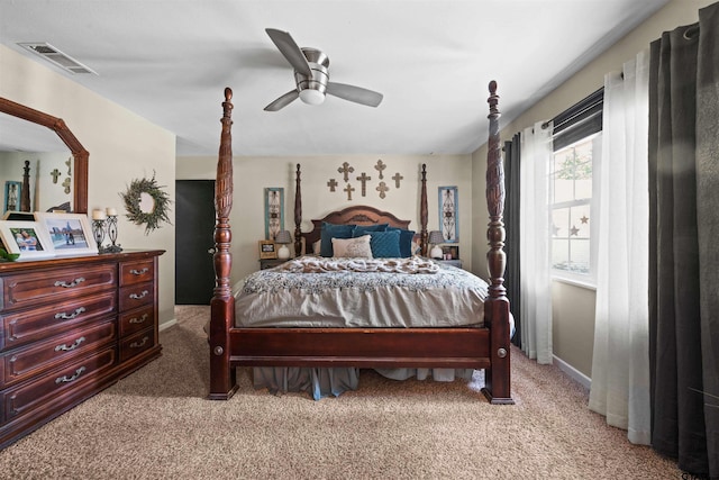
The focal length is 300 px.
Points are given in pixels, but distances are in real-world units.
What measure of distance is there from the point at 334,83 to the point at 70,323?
7.66 feet

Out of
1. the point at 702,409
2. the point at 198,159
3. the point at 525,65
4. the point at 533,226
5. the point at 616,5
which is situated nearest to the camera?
the point at 702,409

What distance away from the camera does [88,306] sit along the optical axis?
2.06 m

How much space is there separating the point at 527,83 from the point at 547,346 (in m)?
2.18

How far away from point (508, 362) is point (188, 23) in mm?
2841

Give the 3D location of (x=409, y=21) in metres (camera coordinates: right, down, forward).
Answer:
(0.29, -1.26, 1.75)

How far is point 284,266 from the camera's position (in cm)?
278

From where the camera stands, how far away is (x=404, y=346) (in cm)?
201

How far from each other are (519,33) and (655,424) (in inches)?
88.8

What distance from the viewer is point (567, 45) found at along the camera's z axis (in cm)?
196

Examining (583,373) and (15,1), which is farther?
(583,373)

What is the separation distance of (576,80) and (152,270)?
149 inches

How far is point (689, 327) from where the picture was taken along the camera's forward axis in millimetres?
1357

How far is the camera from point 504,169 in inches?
126

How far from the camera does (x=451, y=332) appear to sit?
2.01 meters

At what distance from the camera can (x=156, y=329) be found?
2.75 meters

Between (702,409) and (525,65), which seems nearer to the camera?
(702,409)

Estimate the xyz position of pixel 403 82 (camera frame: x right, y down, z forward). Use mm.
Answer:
(357, -1264, 2438)

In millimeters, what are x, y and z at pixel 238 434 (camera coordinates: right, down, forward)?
(-673, 1083, 1691)

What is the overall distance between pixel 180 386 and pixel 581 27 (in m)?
3.52

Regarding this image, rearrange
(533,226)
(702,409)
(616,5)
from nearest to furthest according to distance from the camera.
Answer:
(702,409), (616,5), (533,226)

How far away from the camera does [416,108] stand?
2.93 metres
